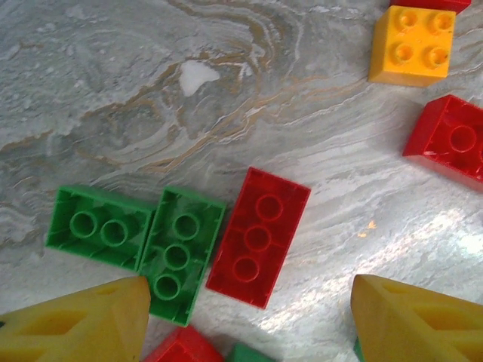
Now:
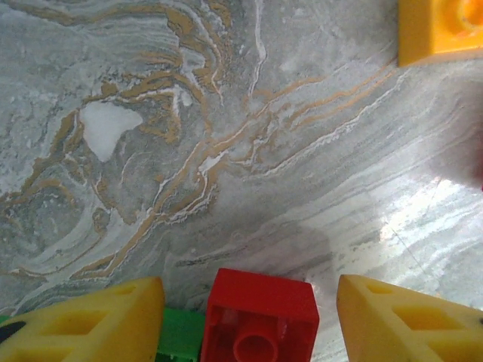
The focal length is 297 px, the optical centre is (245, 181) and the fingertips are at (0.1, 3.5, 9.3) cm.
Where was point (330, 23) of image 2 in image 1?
[336, 50]
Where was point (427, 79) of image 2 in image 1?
[381, 91]
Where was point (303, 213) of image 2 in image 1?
[302, 152]
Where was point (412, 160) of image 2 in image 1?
[368, 134]
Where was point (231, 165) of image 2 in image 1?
[265, 115]
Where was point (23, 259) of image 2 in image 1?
[109, 149]
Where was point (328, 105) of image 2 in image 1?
[327, 93]
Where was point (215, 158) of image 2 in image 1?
[257, 109]
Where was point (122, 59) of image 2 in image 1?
[217, 40]
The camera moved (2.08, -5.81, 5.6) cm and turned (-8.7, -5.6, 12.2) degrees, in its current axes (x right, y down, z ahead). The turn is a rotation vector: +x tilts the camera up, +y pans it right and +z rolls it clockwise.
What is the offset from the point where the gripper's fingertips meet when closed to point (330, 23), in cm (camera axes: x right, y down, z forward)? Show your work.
Match in image 1: (336, 50)
Lens distortion: small
Without the rotation = (336, 50) rotated by (8.7, 5.6, -12.2) degrees = (340, -36)
Shift in y = -36 - 23 = -59 px
Pixels from centre = -36 - 181 = -217 px
Depth = (focal length * move down - pixels from centre * move ahead) / shift = (297 * (-5.81) - (-217) * 5.6) / (-59) = (-1725.57 - (-1215.2)) / (-59) = -510.37 / (-59) = 8.7 cm
Right of the camera = (x - centre x) * depth / focal length = (330 - 245) * 8.7 / 297 = 2.5 cm
Down from the camera = (y - centre y) * depth / focal length = (23 - 181) * 8.7 / 297 = -4.6 cm
From the fingertips = (right, down, depth) - fingertips = (2.5, -4.6, 8.7) - (0.1, 3.5, 9.3) = (2.4, -8.1, -0.6) cm
Between the fingers? no
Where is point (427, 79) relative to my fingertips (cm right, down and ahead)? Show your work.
Match in image 1: (381, 91)
Lens distortion: small
Without the rotation = (381, 91) rotated by (8.7, 5.6, -12.2) degrees = (398, -1)
Shift in y = -1 - 79 = -80 px
Pixels from centre = -1 - 181 = -182 px
Depth = (focal length * move down - pixels from centre * move ahead) / shift = (297 * (-5.81) - (-182) * 5.6) / (-80) = (-1725.57 - (-1019.2)) / (-80) = -706.37 / (-80) = 8.8 cm
Right of the camera = (x - centre x) * depth / focal length = (427 - 245) * 8.8 / 297 = 5.4 cm
Down from the camera = (y - centre y) * depth / focal length = (79 - 181) * 8.8 / 297 = -3.0 cm
From the fingertips = (right, down, depth) - fingertips = (5.4, -3.0, 8.8) - (0.1, 3.5, 9.3) = (5.3, -6.5, -0.5) cm
Between the fingers? no
